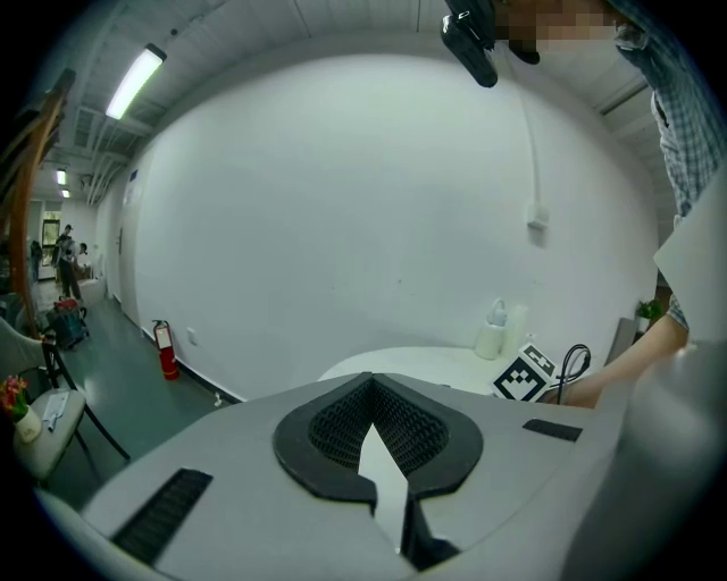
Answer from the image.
Question: Does the gap between the lens and the surface at <389, 299> exceed 30 centimeters?
Answer: yes

Question: I'd like the distance from the camera to the table located at <420, 367>.
Answer: 46.2 centimeters

Question: Determine the distance from the table located at <420, 367> to the surface at <389, 299>.
Answer: 25.9 centimeters

Question: How far do you reckon the surface at <381, 448> is from the surface at <276, 215>?
Answer: 80.0 centimeters

Question: The surface at <232, 333> and the surface at <403, 424>: which one is nearer to the camera?
Answer: the surface at <403, 424>

Question: Say the depth of the surface at <257, 356>.
Answer: 74.1 centimeters

Question: the depth at the surface at <300, 310>?
Answer: 67.1 centimeters

Question: Under 42 centimeters from the camera, the surface at <276, 215>?
Answer: no

